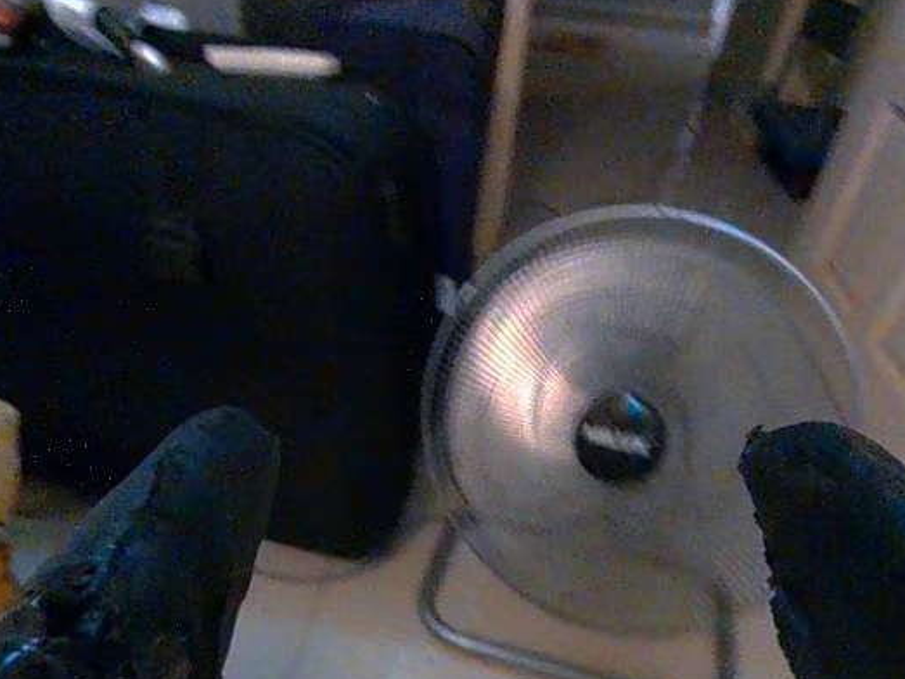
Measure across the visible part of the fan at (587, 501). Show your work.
True size ≈ 56.3 cm
Opposite edges: (512, 663), (718, 222)
Size in the image = √((718 − 512)² + (663 − 222)²) = 487 px
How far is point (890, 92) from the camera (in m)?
1.25
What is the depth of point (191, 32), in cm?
77.0
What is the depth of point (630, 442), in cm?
69.0
